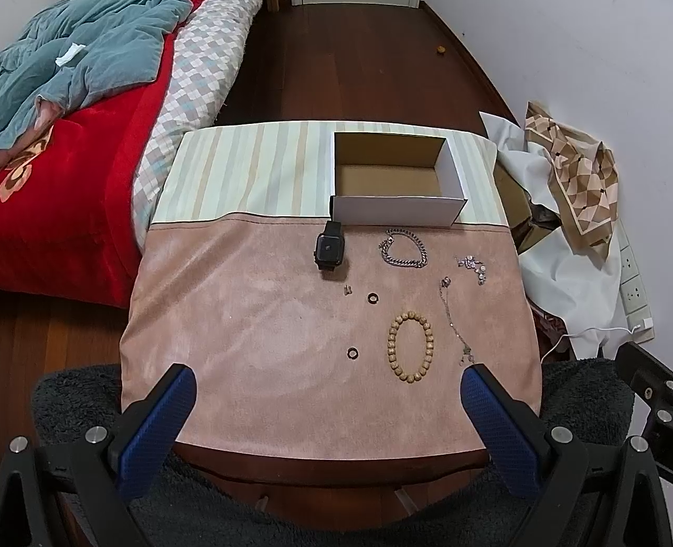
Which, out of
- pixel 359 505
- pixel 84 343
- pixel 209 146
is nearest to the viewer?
pixel 209 146

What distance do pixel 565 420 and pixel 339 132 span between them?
496 millimetres

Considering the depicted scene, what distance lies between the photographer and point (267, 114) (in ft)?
3.850

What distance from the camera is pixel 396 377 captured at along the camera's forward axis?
372 millimetres

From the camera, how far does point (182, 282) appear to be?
16.08 inches

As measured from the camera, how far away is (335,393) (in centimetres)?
36.3

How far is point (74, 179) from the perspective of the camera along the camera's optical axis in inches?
16.37

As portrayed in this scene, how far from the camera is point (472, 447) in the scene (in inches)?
13.20

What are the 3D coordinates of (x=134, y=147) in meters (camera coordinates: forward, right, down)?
(0.447, -0.348, -0.218)

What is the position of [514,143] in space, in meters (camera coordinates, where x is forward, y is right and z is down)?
(0.873, 0.585, -0.423)

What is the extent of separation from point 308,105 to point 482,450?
4.262 feet

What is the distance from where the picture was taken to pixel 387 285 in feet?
1.379

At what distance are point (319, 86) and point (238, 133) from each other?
93.5cm

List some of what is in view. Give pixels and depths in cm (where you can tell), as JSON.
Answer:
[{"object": "bed", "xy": [62, 136]}, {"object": "thin necklace", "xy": [466, 348]}, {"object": "silver chain bracelet", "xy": [403, 248]}, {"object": "pink cloth", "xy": [240, 336], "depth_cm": 38.7}, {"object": "open empty cardboard box", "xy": [450, 185], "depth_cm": 44.4}, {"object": "crystal bracelet", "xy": [472, 267]}]

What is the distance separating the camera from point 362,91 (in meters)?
1.250

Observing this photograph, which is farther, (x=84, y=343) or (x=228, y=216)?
(x=84, y=343)

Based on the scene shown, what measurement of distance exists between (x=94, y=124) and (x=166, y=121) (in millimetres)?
182

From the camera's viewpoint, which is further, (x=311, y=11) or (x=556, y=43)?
(x=311, y=11)
